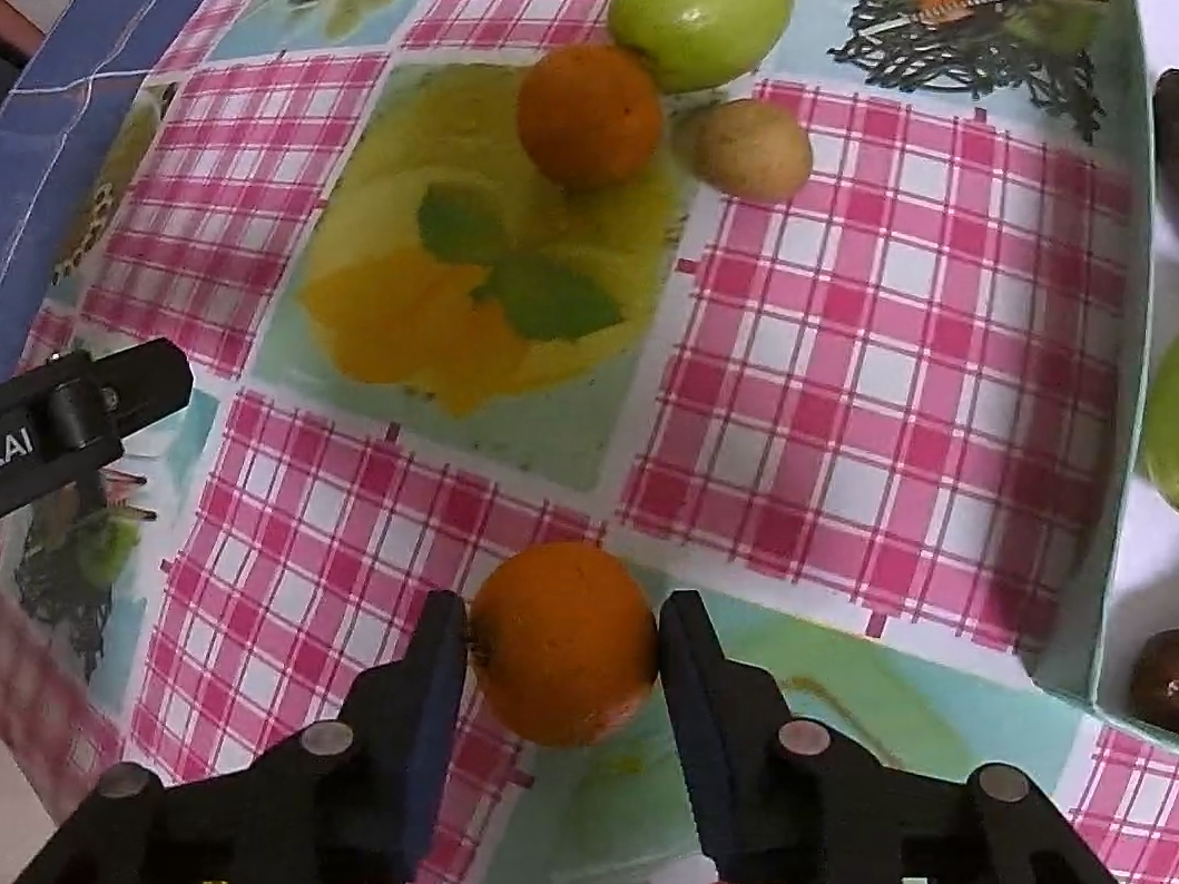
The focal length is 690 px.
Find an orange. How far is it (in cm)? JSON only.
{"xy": [561, 637], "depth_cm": 11.0}
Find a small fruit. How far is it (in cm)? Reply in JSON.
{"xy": [747, 145], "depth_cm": 13.4}
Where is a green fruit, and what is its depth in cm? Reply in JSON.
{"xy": [704, 9], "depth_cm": 13.4}
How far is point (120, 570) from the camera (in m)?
0.192
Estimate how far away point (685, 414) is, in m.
0.147
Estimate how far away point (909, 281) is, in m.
0.136
